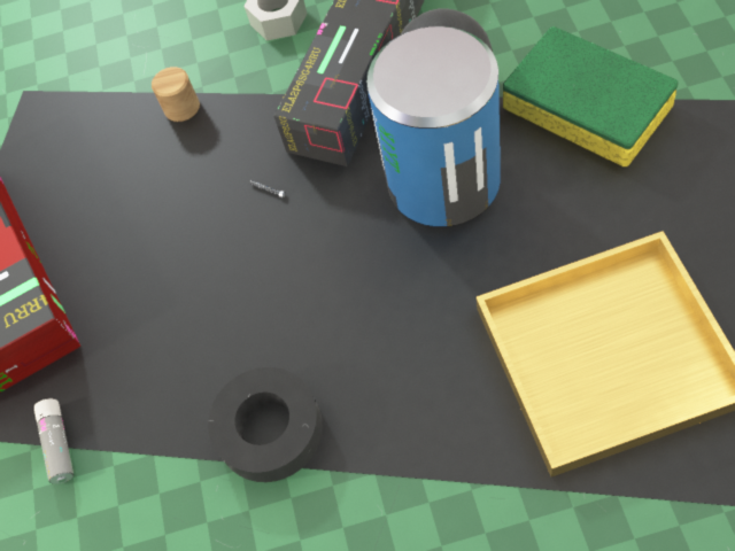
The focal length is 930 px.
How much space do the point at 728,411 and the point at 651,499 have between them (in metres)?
0.067

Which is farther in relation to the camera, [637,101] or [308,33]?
[308,33]

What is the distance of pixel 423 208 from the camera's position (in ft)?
1.899

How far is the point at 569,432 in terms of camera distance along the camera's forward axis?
51.9 centimetres

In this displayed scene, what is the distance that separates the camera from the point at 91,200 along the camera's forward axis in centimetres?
64.8

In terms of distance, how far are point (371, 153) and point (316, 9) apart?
147mm

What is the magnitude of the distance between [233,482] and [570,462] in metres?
0.190

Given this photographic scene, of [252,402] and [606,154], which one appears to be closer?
[252,402]

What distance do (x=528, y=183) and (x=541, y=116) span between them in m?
0.047

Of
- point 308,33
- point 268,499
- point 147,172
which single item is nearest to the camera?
point 268,499

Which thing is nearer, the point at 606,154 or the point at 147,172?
the point at 606,154

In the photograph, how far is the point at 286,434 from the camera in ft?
1.717

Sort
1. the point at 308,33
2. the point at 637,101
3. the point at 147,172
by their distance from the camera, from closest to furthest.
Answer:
the point at 637,101
the point at 147,172
the point at 308,33

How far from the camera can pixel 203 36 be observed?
0.712 meters

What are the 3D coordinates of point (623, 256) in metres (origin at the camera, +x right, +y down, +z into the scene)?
(0.154, -0.011, 0.562)

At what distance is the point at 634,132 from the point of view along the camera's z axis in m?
0.584

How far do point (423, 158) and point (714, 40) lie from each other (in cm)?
25.5

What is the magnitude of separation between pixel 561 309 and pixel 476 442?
97 millimetres

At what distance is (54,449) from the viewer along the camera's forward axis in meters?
0.544

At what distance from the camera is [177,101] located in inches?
25.71

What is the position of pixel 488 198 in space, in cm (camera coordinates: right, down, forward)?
(7.7, -4.9, 58.8)

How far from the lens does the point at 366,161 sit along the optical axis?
633 mm

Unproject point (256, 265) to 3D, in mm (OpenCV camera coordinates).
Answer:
(-72, -6, 604)
